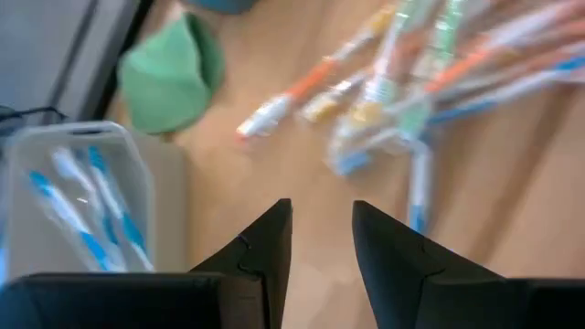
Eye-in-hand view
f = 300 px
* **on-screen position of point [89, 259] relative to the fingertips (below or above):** Below.
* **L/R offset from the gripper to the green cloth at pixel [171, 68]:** 5.3 inches left.
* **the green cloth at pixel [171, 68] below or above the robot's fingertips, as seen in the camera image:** Above.
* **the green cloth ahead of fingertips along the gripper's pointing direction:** 8.4 inches.
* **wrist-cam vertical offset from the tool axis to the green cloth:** 1.8 inches up.
